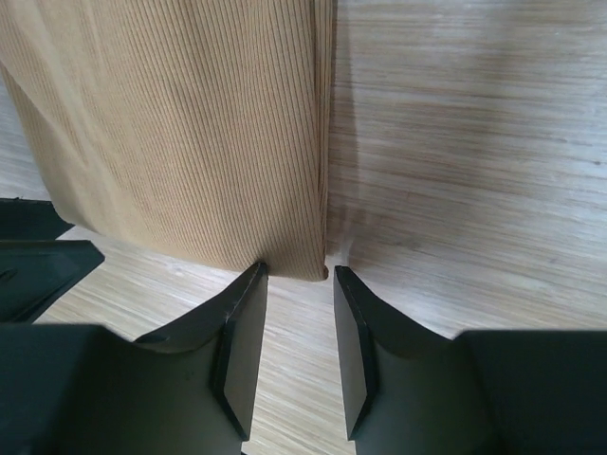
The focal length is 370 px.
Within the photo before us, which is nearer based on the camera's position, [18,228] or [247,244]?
[247,244]

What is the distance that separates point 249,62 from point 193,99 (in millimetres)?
23

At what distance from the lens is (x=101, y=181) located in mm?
160

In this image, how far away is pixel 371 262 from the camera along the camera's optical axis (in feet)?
0.480

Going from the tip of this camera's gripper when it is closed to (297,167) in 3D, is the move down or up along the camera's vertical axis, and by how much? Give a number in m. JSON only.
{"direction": "up", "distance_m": 0.038}

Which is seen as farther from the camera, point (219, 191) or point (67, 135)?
point (67, 135)

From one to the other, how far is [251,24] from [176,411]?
9.9 cm

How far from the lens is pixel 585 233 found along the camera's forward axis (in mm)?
106

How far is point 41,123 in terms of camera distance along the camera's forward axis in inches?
6.44

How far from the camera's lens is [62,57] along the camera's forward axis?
0.442 ft

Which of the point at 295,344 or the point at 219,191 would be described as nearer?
the point at 219,191

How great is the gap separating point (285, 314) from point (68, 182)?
0.401 feet

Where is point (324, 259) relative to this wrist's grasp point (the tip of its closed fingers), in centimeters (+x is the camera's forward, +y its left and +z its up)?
(0.8, -1.1, 0.4)

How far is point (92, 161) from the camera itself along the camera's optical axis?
156 millimetres

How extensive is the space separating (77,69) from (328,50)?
0.306 ft

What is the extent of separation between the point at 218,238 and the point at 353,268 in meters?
0.056

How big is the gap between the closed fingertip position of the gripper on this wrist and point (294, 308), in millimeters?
39

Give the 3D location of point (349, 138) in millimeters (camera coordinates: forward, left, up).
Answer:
(124, -15, 30)

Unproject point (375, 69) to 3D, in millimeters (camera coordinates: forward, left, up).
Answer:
(110, -21, 47)

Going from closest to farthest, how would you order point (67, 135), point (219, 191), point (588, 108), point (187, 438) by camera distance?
point (187, 438), point (588, 108), point (219, 191), point (67, 135)

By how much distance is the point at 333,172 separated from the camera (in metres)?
0.134

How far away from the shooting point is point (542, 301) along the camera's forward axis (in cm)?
12.3

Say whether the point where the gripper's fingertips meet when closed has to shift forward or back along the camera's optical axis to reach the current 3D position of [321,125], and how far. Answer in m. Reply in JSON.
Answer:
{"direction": "back", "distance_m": 0.029}

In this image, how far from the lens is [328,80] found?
114mm

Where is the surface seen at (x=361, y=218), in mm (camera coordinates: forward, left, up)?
(138, -21, 3)

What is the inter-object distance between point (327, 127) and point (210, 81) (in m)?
0.040

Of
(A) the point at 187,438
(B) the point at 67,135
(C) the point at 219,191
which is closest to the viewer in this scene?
(A) the point at 187,438
